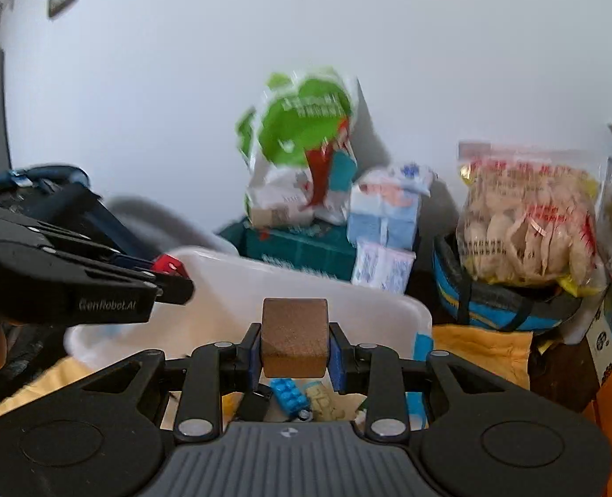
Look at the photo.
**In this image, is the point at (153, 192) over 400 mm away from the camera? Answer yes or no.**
Yes.

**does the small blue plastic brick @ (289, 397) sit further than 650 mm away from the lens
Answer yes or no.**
No.

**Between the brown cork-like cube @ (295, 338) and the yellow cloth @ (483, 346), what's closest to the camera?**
The brown cork-like cube.

